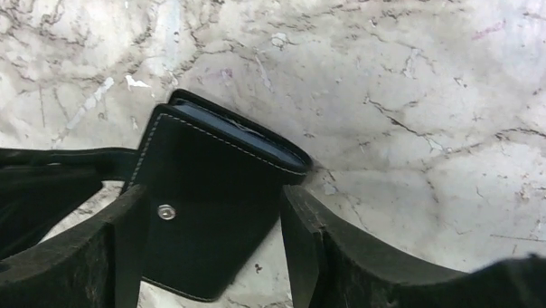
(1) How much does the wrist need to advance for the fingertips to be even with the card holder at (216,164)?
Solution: 0.027 m.
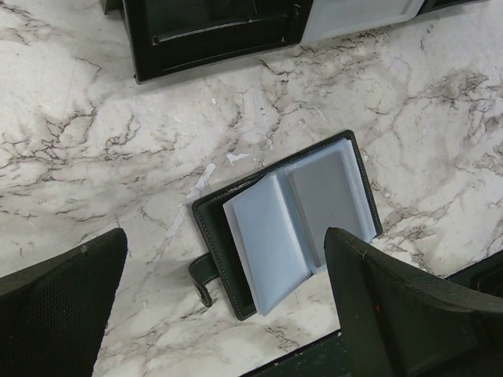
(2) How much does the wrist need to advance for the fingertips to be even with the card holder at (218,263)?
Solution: 0.042 m.
